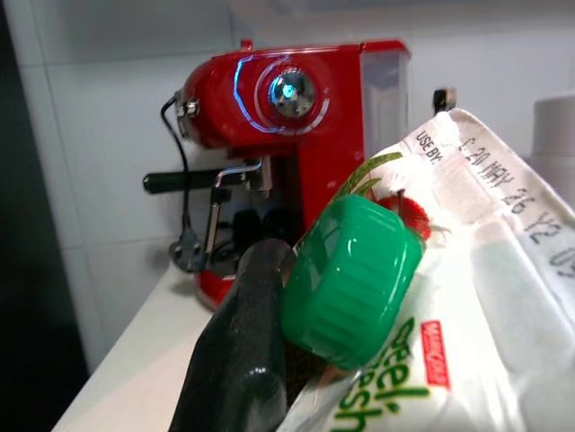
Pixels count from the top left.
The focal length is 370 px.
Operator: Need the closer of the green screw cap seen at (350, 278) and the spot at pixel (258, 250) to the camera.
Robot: the green screw cap seen at (350, 278)
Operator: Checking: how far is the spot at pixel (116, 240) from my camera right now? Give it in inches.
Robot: 23.1 inches
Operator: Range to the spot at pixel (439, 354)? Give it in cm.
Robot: 6.5 centimetres
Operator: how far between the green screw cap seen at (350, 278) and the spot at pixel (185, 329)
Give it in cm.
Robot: 35.8 centimetres
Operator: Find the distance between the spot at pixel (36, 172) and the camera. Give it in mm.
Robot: 493 millimetres
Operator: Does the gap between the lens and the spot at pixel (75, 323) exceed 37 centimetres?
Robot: yep
